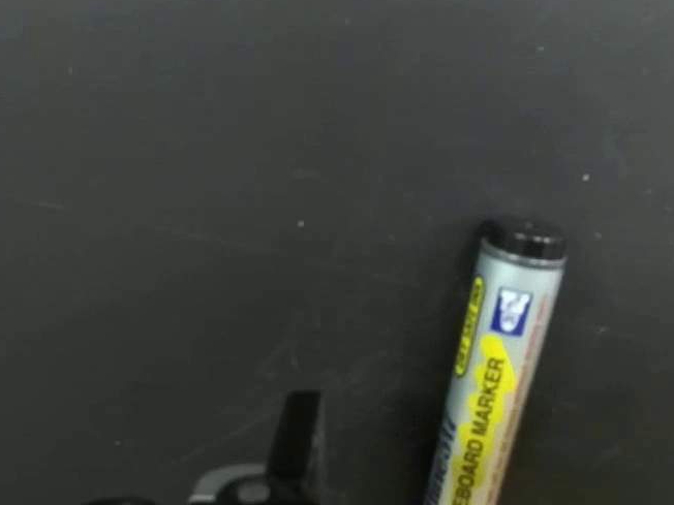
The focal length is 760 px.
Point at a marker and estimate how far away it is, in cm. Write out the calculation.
Pixel: (489, 403)
Edge pixels: (448, 392), (522, 408)
Size in the image = sqrt((522 - 448)^2 + (408 - 392)^2) = 76 px
Actual size: about 1.7 cm
Depth = focal length * actual size / size in the image = 760 * 1.7 / 76 = 17.0 cm
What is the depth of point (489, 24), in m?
0.158
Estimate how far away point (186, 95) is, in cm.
16.0
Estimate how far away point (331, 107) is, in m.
0.163
